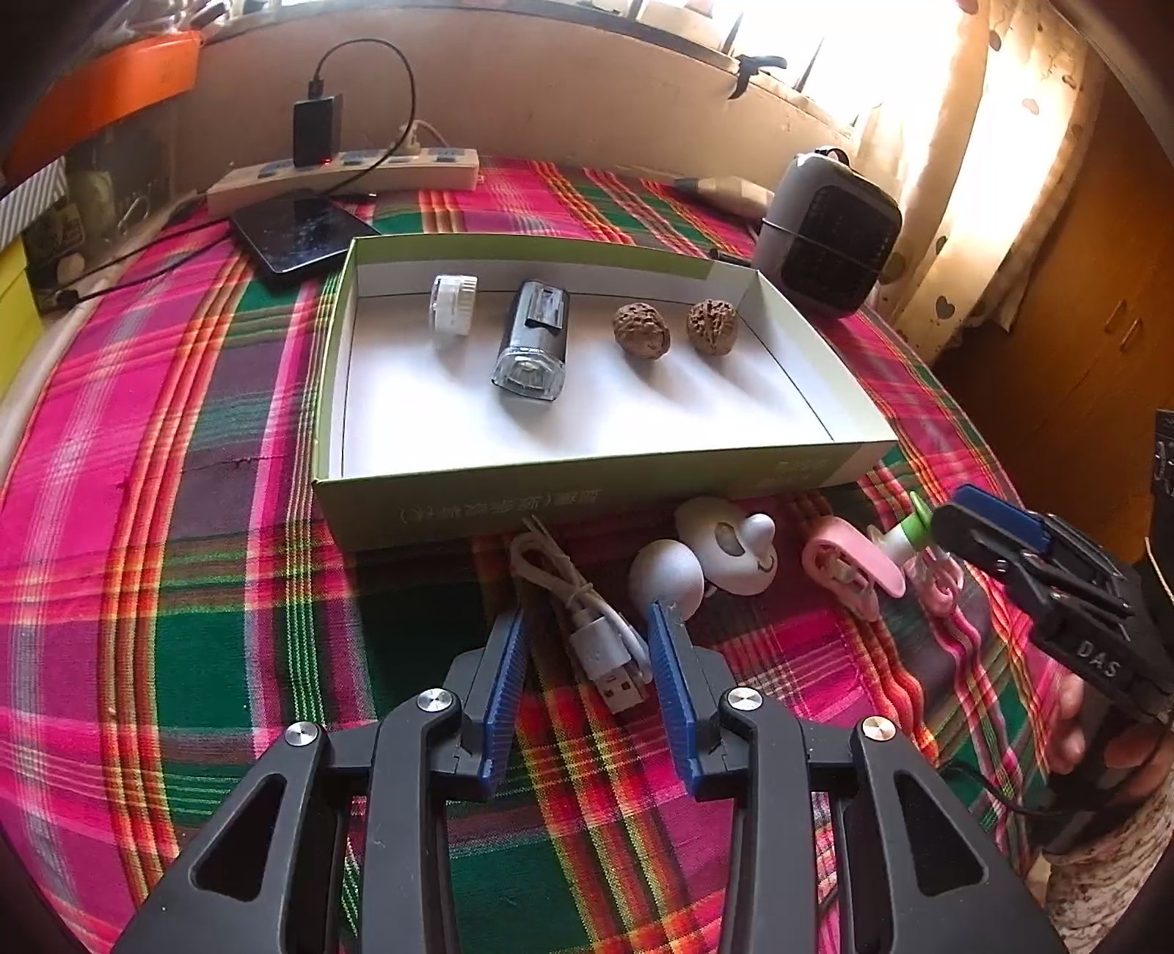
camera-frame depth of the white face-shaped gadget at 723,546 0.134 m.
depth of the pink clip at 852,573 0.156 m.
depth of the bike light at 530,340 0.168 m.
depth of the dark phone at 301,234 0.209 m.
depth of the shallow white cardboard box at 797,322 0.233 m.
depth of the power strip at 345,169 0.260 m.
